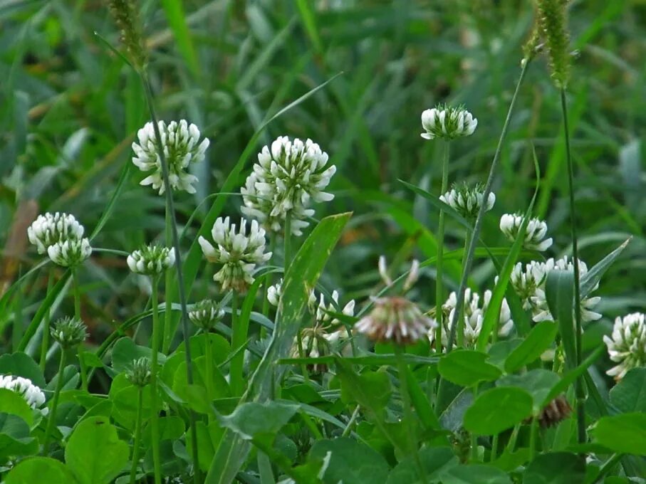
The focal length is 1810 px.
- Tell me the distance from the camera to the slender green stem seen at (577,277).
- 37.8 cm
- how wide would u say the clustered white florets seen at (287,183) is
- 2.3 cm
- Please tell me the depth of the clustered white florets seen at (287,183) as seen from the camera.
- 42.4 cm
